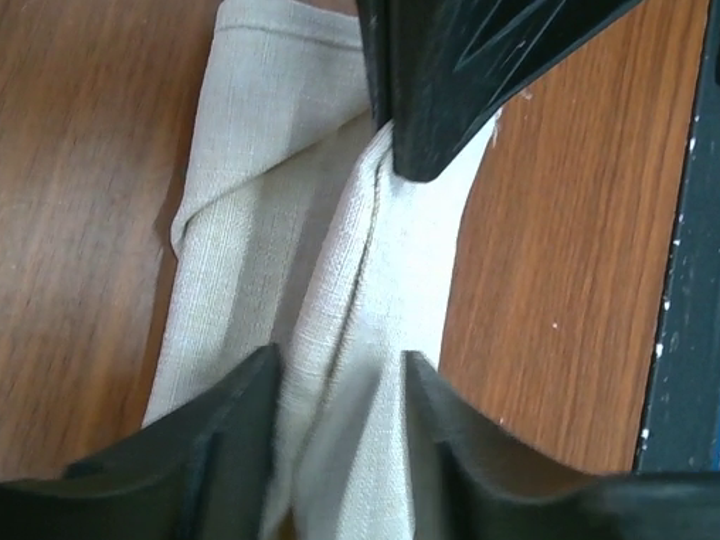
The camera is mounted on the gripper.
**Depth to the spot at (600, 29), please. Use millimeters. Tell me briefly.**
The distance between the lens and the spot at (600, 29) is 116 millimeters.

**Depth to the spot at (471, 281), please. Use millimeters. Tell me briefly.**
The distance between the lens and the spot at (471, 281) is 218 millimeters.

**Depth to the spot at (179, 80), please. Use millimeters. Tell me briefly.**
The distance between the lens and the spot at (179, 80) is 167 millimeters.

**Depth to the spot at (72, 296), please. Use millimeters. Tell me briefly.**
The distance between the lens and the spot at (72, 296) is 151 millimeters.

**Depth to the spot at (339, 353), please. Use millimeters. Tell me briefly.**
The distance between the lens and the spot at (339, 353) is 142 millimeters.

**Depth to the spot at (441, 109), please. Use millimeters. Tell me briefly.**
The distance between the lens and the spot at (441, 109) is 119 millimeters.

